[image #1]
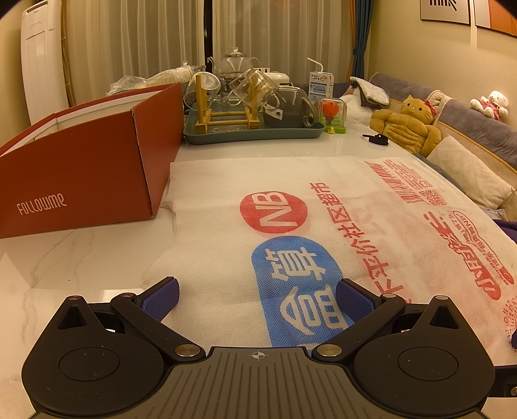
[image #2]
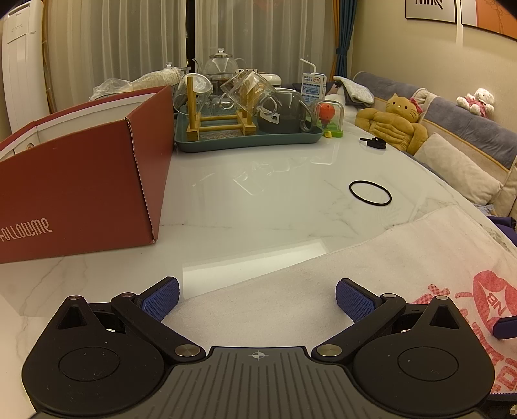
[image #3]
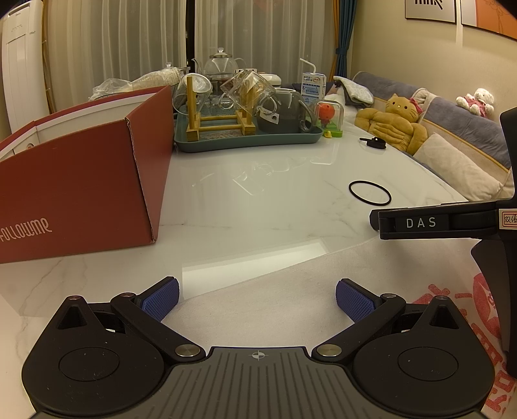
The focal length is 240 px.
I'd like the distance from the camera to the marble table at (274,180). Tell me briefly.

Looks like 26.9cm.

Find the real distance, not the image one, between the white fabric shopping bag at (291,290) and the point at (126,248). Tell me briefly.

Roughly 13.5cm in a straight line.

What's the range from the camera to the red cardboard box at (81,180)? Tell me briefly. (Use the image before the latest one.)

Its depth is about 13.1cm.

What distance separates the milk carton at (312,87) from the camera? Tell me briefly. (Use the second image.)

The milk carton at (312,87) sits about 48.0cm away.

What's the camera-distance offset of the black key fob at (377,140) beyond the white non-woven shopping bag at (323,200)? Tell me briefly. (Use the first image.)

By about 16.3cm.

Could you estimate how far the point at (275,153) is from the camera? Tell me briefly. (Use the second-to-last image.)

Its depth is about 33.1cm.

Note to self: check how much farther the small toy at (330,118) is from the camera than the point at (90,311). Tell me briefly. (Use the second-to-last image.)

About 33.6cm.

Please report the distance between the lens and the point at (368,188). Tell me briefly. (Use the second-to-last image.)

The camera is 26.7cm from the point at (368,188).

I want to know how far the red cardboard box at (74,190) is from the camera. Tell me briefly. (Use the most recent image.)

About 13.2cm from the camera.

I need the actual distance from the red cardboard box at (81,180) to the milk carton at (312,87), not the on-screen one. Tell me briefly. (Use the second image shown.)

I'd say 51.1cm.

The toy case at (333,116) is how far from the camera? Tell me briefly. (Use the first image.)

43.5cm or so.

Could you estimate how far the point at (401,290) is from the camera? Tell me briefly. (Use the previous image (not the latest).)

Roughly 14.8cm.

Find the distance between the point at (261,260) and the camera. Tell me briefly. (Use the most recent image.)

That's 17.5cm.

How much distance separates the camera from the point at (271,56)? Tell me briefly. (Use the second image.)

I'd say 138.7cm.

